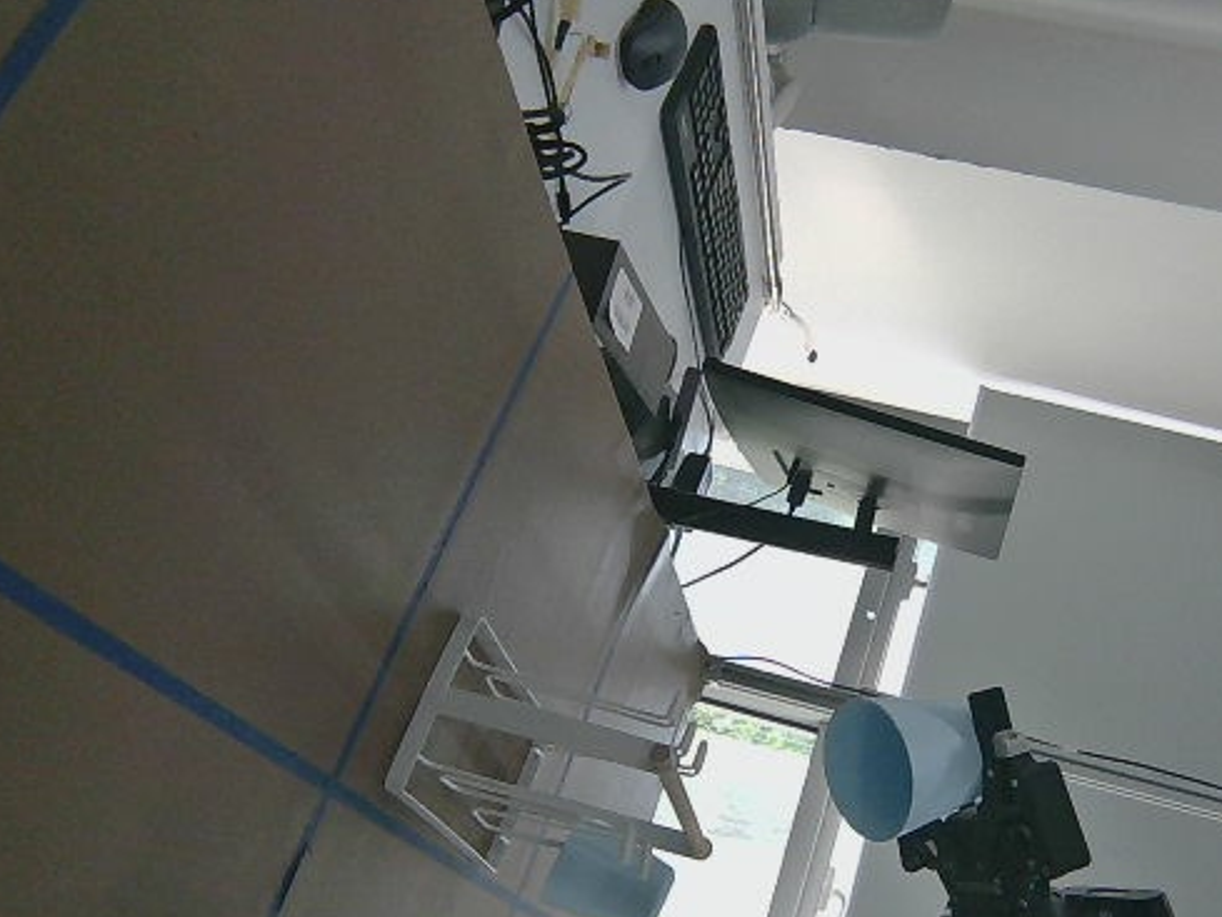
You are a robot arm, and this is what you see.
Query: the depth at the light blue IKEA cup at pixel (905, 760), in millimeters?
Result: 671
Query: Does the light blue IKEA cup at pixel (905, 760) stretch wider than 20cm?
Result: No
